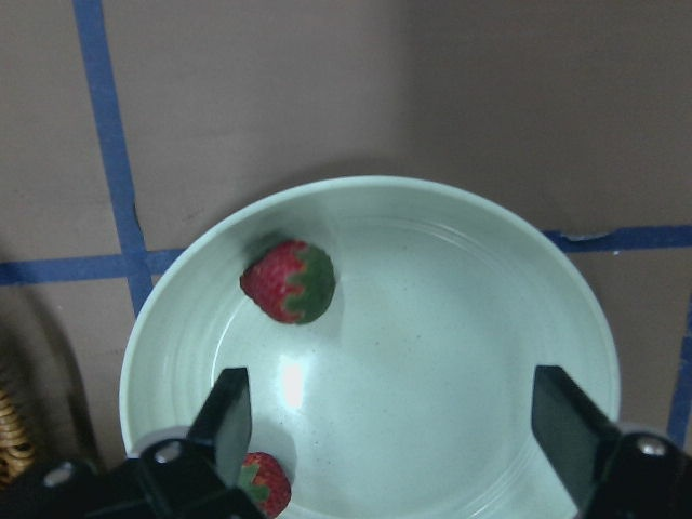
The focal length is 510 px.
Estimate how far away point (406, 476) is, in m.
0.23
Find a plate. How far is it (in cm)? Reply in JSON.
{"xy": [393, 400], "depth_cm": 21.9}
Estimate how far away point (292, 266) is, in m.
0.17
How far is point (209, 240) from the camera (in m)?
0.18
